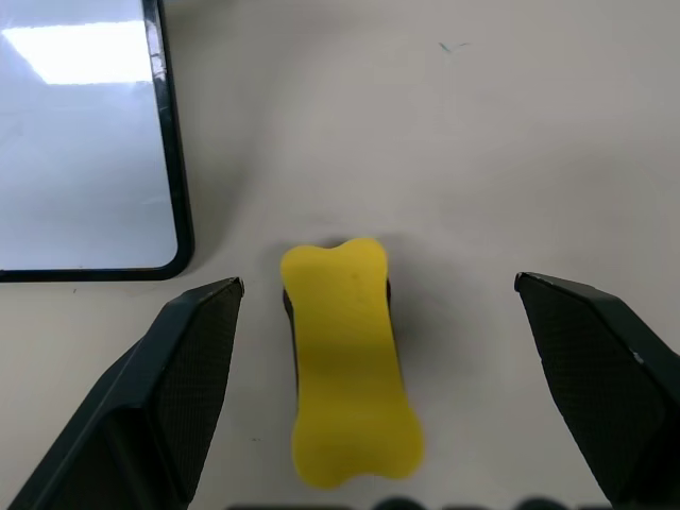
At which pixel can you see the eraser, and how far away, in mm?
(347, 356), 121 mm

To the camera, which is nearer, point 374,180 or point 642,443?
point 642,443

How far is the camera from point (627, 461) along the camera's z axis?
0.066 meters

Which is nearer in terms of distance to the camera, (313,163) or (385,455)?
(385,455)

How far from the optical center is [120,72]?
0.126 metres

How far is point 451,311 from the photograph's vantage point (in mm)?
137

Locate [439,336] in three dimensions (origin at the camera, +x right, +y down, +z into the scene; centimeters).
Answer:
(3.3, 2.6, 13.4)

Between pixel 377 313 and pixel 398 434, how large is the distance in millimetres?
34

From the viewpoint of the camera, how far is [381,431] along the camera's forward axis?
0.113m

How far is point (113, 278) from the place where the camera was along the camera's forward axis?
5.73 inches

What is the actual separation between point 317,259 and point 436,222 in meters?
0.047

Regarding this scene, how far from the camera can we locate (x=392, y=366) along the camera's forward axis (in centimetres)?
11.9

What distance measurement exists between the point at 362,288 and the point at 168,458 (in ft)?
0.255

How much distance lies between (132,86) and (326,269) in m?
0.082

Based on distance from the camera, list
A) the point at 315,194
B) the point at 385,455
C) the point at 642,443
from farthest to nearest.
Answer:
the point at 315,194 > the point at 385,455 > the point at 642,443

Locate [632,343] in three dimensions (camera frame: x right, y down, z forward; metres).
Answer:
(0.047, 0.014, 0.066)

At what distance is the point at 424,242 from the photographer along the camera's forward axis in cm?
14.8

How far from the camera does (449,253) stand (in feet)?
0.479
